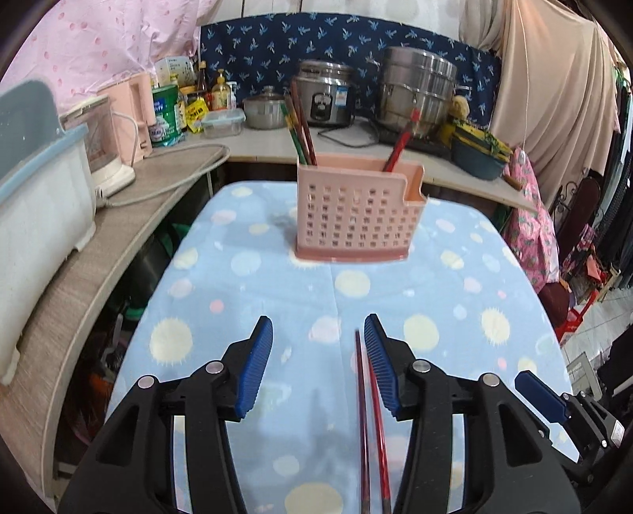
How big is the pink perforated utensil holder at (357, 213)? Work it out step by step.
Actual size: about 15.6 cm
Edge pixels: (360, 261), (362, 157)
Size in the image = sqrt((362 - 360)^2 + (261 - 157)^2) = 104 px
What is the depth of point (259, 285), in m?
0.325
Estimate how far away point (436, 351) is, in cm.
26.4
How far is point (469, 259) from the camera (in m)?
0.396
